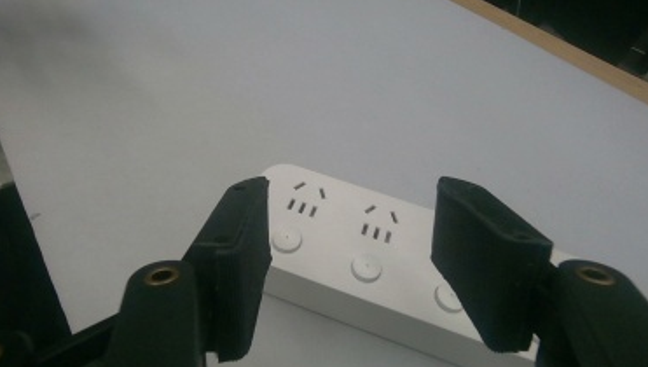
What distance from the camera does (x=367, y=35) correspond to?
414 millimetres

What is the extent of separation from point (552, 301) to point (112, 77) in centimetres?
33.9

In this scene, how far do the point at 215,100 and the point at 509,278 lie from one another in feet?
0.90

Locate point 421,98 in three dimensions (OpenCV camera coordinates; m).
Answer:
(0.088, -0.077, 0.347)

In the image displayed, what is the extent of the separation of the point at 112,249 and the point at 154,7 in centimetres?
29.7

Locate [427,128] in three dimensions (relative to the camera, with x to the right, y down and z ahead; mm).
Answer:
(85, -46, 318)

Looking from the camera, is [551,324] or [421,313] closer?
[551,324]

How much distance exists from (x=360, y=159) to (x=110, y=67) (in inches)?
8.94

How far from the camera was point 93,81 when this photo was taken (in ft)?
0.98

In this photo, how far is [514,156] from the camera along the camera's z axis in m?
0.31

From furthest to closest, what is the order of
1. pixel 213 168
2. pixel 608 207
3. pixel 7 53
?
pixel 7 53, pixel 608 207, pixel 213 168

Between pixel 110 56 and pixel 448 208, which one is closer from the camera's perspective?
pixel 448 208

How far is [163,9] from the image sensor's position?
1.286ft

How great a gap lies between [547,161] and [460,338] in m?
0.20

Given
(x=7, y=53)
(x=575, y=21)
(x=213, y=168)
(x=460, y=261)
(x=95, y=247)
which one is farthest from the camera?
(x=575, y=21)

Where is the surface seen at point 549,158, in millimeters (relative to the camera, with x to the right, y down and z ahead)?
(184, -21, 315)

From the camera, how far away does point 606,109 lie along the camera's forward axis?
37.9cm

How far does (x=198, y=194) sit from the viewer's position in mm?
240

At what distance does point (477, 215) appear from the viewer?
0.272 feet

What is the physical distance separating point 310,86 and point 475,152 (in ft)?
0.49

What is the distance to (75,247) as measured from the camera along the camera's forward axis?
20.5 cm

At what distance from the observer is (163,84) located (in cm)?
30.9

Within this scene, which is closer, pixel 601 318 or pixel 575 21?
pixel 601 318
